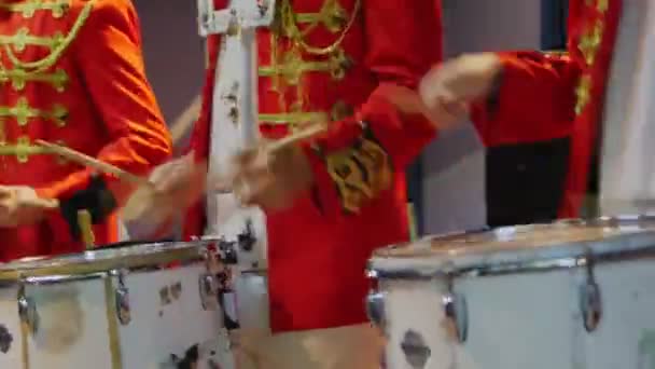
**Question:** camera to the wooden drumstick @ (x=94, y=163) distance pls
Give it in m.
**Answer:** around 3.037 metres

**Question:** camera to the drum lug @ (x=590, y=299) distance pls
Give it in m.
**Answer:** around 2.103 metres

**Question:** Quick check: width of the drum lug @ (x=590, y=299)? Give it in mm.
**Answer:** around 25 millimetres

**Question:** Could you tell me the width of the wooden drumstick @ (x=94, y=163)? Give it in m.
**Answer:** around 0.017 metres

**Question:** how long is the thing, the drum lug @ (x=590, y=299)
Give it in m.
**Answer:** around 0.086 metres

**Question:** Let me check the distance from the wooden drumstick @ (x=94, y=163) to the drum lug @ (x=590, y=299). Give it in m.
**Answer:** around 1.177 metres

